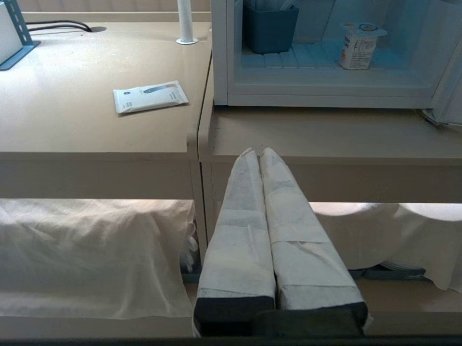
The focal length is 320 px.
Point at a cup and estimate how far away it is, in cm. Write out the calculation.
Pixel: (358, 44)
Edge pixels: (360, 69), (365, 23)
Span in pixels = √((365 − 360)² + (69 − 23)²) = 46 px
Physical span ≈ 7.2 cm
Depth = focal length × physical span / span in pixels = 320 × 7.2 / 46 = 50.1 cm
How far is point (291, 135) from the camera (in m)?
0.484
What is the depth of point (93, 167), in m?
0.465
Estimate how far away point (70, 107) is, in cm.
54.7
